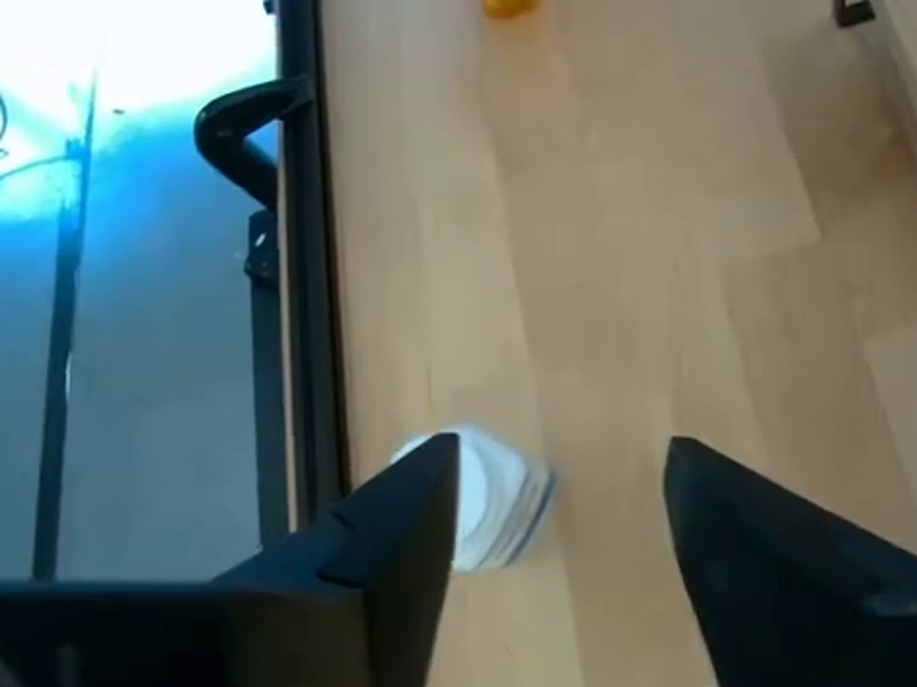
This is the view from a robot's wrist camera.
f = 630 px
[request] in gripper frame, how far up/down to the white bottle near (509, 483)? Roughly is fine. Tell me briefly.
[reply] The gripper should go 6 cm down.
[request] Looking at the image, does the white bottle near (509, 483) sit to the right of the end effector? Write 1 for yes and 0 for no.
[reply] 0
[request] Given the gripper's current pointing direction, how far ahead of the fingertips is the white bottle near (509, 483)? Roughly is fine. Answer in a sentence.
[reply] Counting only the direction the gripper points, the white bottle near (509, 483) is ahead of the jaw tips by 10 cm.
